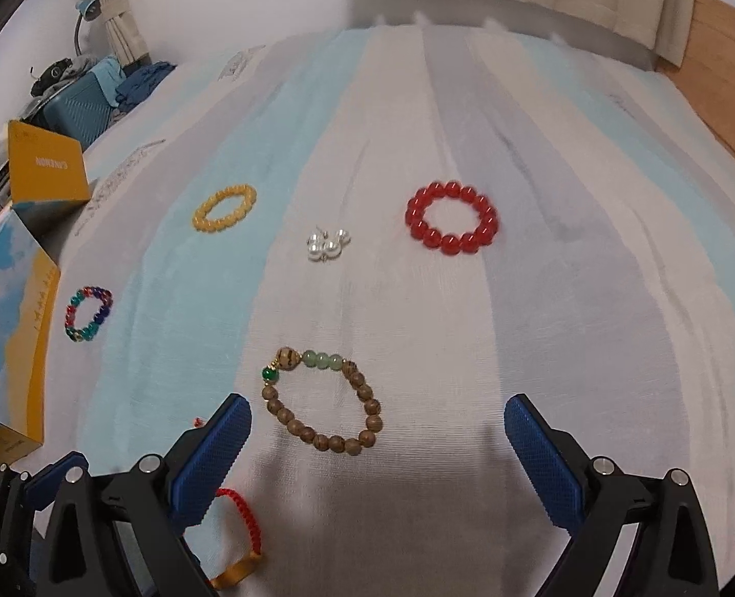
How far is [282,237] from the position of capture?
23.2 cm

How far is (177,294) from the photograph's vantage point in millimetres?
211

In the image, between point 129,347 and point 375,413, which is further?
point 129,347

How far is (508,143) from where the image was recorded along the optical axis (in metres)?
0.30

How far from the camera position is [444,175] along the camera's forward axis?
0.865 ft

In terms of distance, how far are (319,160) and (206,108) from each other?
1.420ft

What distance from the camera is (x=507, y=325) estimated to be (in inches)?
6.85

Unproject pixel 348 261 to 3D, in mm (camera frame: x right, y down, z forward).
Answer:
(-13, -25, 212)

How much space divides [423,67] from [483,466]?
2.174 ft

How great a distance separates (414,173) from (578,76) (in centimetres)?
73.7

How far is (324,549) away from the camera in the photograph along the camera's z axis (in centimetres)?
11.6

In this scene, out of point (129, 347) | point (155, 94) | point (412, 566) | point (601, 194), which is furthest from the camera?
point (155, 94)

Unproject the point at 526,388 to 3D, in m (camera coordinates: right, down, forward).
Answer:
(0.087, 0.049, 0.152)

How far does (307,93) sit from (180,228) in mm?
342

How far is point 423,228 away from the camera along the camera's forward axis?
0.22 metres

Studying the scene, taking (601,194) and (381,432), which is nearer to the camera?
(381,432)

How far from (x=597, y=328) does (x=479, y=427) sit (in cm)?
10.6

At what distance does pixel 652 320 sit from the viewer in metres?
0.16

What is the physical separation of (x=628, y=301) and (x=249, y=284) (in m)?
0.27

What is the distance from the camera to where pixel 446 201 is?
0.792 ft

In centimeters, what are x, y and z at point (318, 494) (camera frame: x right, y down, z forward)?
(-2.5, 9.6, 13.2)

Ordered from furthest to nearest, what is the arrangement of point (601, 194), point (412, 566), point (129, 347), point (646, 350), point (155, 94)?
point (155, 94), point (601, 194), point (129, 347), point (646, 350), point (412, 566)

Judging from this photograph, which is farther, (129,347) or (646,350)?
(129,347)
